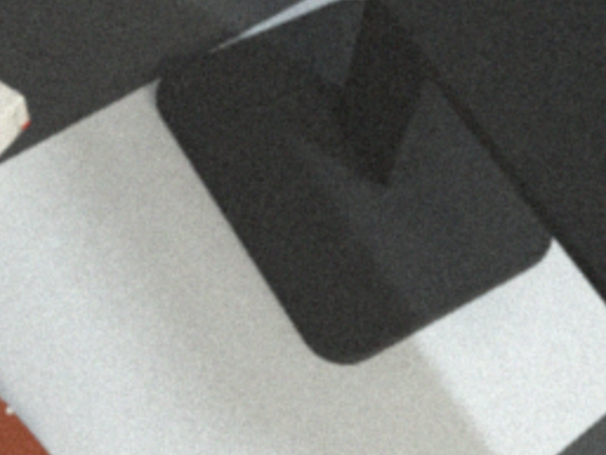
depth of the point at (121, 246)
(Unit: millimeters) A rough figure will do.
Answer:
Its depth is about 567 mm.
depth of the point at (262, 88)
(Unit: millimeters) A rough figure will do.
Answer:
Its depth is about 618 mm.
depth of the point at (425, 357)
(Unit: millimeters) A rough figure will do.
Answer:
Its depth is about 556 mm.
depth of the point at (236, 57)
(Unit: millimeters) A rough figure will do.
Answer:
Its depth is about 626 mm.
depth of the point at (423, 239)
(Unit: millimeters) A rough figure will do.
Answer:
Its depth is about 580 mm.
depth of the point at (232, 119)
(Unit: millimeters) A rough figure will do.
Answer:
Its depth is about 604 mm.
